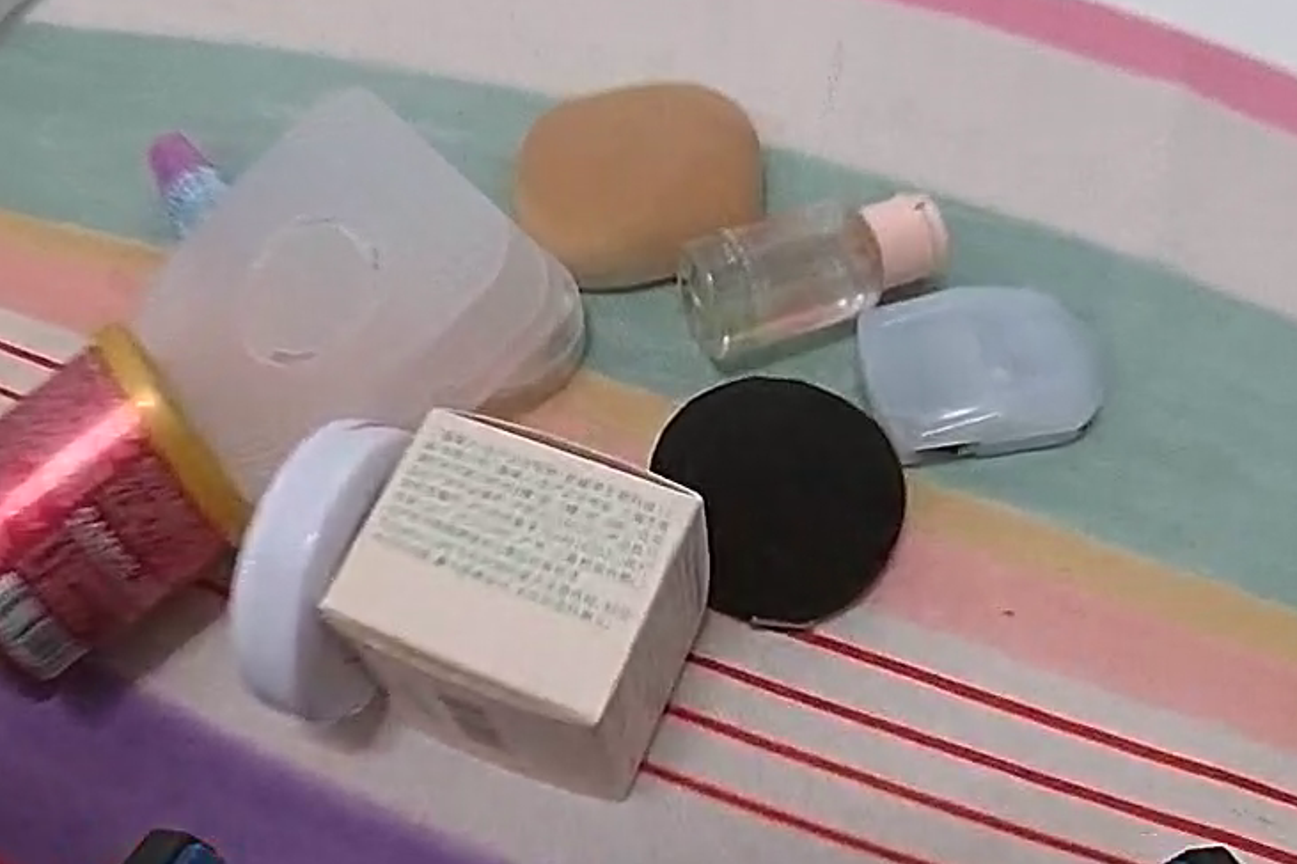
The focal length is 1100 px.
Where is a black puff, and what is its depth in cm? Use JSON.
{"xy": [779, 499], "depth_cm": 22.5}
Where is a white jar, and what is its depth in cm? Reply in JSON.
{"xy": [304, 572], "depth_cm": 17.0}
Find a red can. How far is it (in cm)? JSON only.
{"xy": [64, 524], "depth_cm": 18.3}
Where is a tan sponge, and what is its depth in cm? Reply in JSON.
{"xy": [641, 178], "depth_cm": 25.5}
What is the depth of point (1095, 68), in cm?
29.7
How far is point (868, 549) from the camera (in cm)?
22.0
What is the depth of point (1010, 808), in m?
0.202
